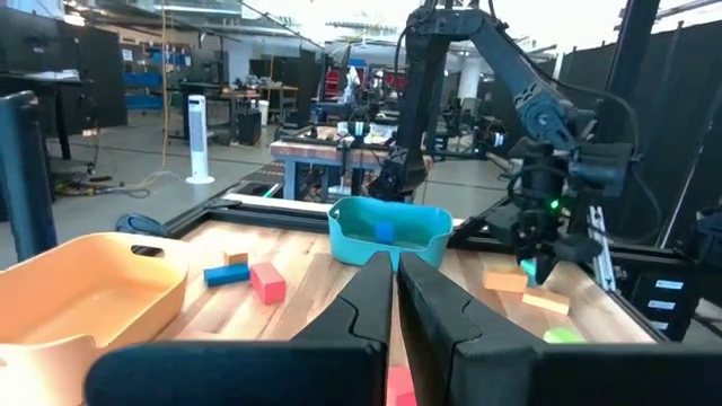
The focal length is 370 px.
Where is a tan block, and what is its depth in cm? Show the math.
Location: (502, 277)
Endpoints: (482, 279), (527, 279)
Apparent size = 527 - 482 = 45 px
Real size ≈ 6.7 cm
Depth = focal length · real size / apparent size = 370 · 6.7 / 45 = 55.1 cm
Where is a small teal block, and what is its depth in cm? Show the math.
Location: (229, 274)
Endpoints: (204, 279), (248, 270)
Apparent size = √((248 - 204)² + (279 - 270)²) = 45 px
Real size ≈ 6.0 cm
Depth = focal length · real size / apparent size = 370 · 6.0 / 45 = 49.3 cm
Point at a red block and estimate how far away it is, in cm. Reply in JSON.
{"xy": [266, 280], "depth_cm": 48.0}
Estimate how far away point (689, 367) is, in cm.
3.6
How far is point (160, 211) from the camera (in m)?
3.076
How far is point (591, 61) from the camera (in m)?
3.165
